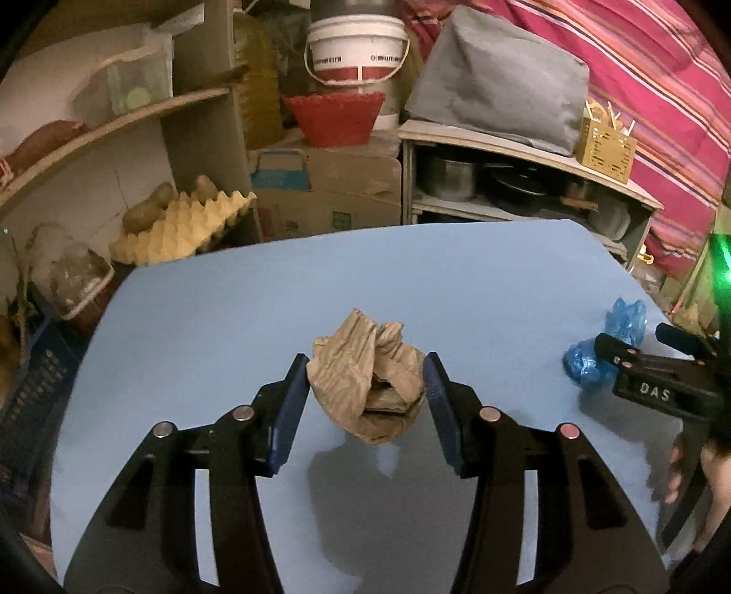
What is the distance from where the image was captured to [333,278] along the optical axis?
0.893ft

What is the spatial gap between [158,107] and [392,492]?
55.6cm

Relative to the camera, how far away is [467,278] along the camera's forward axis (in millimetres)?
270

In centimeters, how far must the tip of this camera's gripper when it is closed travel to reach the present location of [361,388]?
3.1

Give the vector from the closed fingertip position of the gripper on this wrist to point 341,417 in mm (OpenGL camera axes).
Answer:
(-9, -14, 29)

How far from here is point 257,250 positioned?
30.8cm

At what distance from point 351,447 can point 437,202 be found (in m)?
0.68

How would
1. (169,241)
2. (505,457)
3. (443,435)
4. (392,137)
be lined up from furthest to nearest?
1. (392,137)
2. (169,241)
3. (443,435)
4. (505,457)

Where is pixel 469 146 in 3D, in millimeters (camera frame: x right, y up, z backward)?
(228, 316, -530)

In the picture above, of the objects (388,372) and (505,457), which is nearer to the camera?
(505,457)

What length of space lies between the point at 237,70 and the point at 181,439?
624 mm

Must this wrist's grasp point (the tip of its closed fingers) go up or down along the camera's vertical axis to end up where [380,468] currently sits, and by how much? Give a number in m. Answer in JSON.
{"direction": "down", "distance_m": 0.074}

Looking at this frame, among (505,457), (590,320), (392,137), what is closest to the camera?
(505,457)

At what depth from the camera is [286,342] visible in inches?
8.63

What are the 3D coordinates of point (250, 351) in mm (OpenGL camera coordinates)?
(-93, -49, -212)

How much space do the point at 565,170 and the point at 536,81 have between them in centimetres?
23.8

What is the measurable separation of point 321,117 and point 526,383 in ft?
1.97

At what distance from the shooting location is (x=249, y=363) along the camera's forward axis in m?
0.20

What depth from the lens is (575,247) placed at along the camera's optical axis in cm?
31.6

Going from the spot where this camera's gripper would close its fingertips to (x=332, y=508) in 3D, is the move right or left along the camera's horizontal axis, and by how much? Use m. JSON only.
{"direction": "left", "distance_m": 0.019}

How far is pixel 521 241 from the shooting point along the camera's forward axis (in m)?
0.32

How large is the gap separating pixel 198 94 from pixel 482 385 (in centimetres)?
61.4

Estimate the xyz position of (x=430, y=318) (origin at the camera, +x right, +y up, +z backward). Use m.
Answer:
(0.055, -0.023, -0.235)

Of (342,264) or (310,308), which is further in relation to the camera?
(342,264)

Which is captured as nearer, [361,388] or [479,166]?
[361,388]

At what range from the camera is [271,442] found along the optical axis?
0.07 m

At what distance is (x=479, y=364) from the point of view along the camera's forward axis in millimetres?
200
